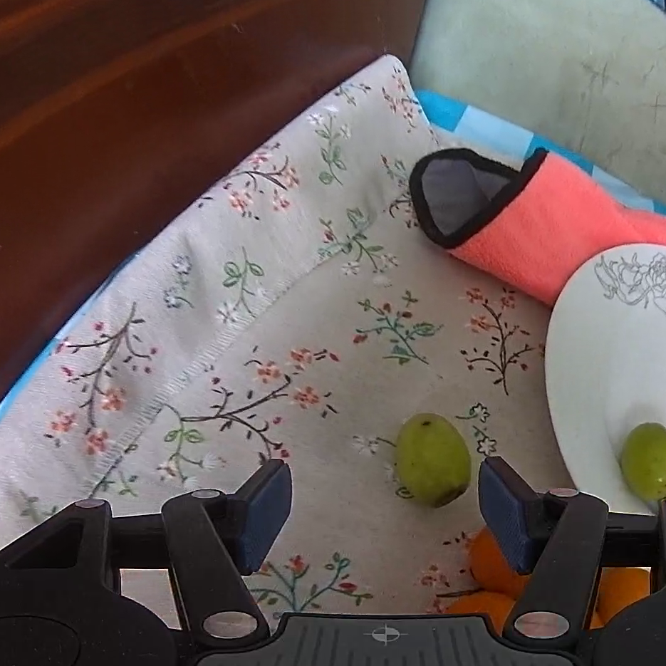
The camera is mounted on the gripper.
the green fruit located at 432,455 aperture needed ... 0.029 metres
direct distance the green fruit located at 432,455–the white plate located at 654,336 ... 0.152 metres
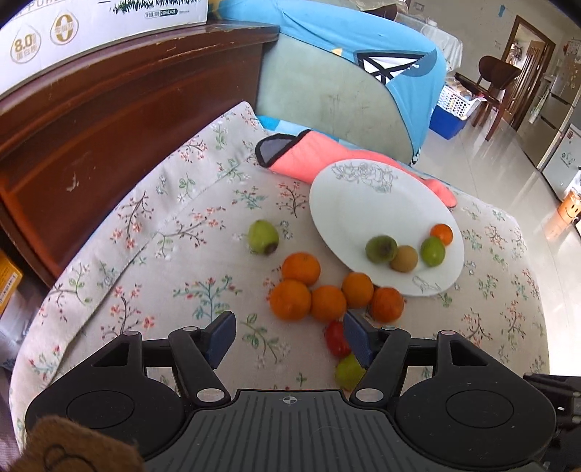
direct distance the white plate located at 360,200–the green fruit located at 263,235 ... 0.140 metres
